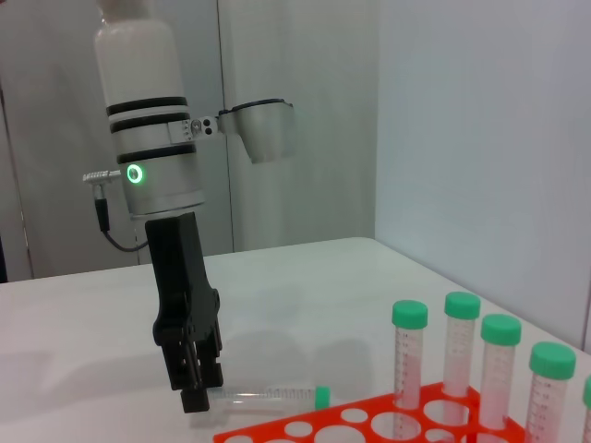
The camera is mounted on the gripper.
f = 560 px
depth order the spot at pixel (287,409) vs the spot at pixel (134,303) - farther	The spot at pixel (134,303).
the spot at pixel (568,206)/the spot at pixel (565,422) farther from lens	The spot at pixel (568,206).
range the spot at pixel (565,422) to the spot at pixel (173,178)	36.0 cm.
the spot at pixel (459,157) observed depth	70.2 cm.
